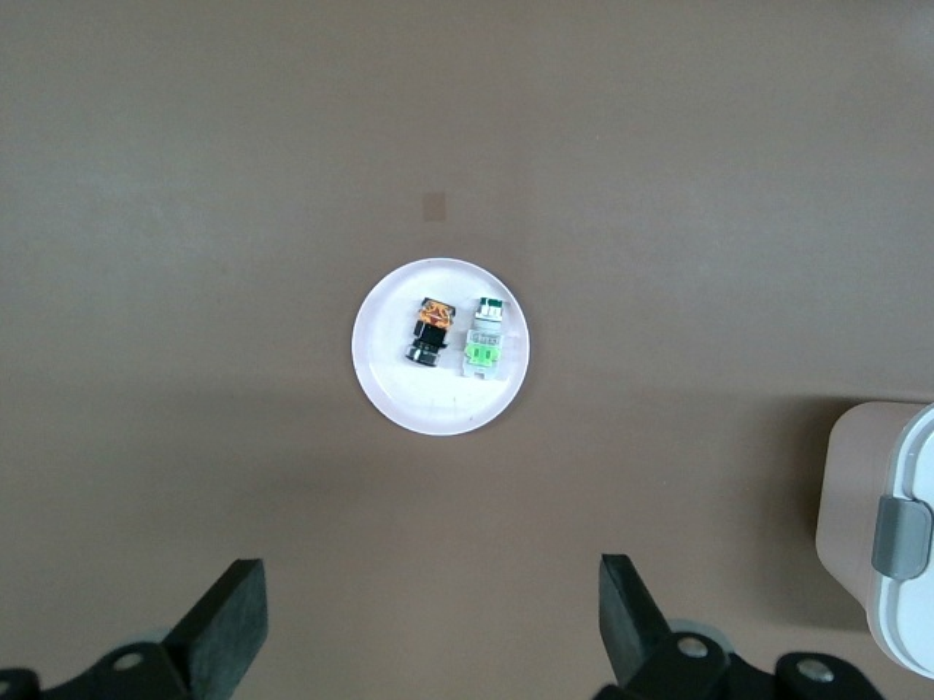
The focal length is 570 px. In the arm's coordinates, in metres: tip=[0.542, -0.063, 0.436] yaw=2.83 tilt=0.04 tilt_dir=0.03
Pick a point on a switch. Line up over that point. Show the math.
Switch: at (431, 330)
Where the gripper would land: (477, 374)
Error right in the image: about -0.047 m
Error up in the image: about 0.048 m
Image right, in the arm's axes = (cos(yaw), sin(yaw)) = (cos(2.83), sin(2.83)) = (-0.952, 0.307)
Image up, in the arm's axes = (-sin(yaw), cos(yaw)) = (-0.307, -0.952)
Move = error right * image right + error up * image up = -0.047 * (-0.952, 0.307) + 0.048 * (-0.307, -0.952) = (0.030, -0.060) m
New position = tip + move = (0.542, -0.063) + (0.030, -0.060) = (0.572, -0.123) m
Distance to move = sqrt(0.030^2 + (-0.060)^2) = 0.067 m
Already lined up (within 0.02 m)? 0.067 >= 0.02, so no
